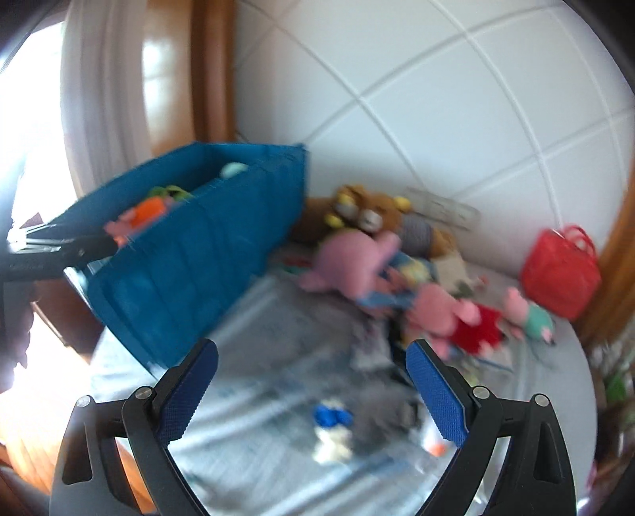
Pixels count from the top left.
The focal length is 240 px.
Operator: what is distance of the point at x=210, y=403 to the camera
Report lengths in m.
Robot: about 0.378 m
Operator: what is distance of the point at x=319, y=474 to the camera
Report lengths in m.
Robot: about 0.293 m
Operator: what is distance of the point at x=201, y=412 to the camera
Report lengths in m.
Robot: about 0.361 m
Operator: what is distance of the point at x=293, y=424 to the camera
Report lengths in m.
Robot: about 0.363 m
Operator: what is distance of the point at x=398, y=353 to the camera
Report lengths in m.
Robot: about 0.445 m
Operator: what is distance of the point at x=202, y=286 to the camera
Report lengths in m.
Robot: about 0.356 m
